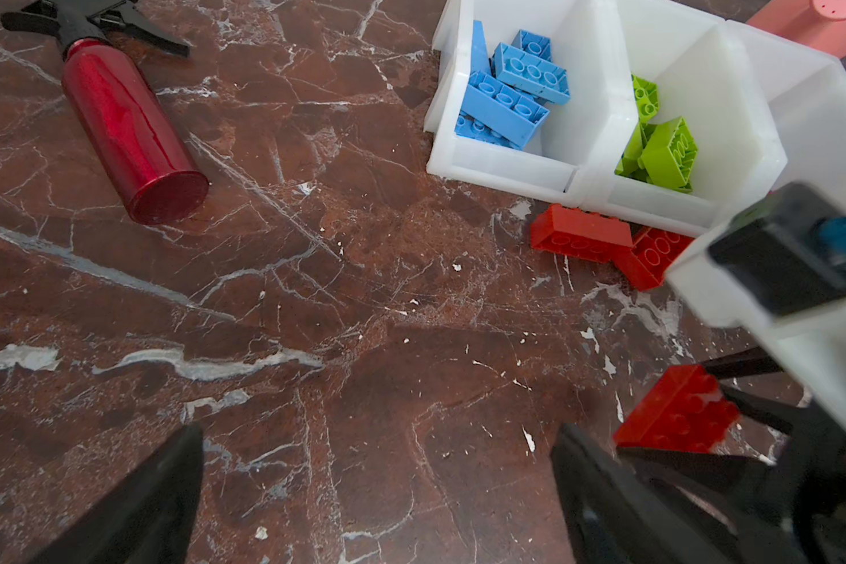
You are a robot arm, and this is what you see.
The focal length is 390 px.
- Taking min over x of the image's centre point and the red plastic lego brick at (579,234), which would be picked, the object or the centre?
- The centre
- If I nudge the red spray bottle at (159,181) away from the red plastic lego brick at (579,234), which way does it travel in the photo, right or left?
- Left
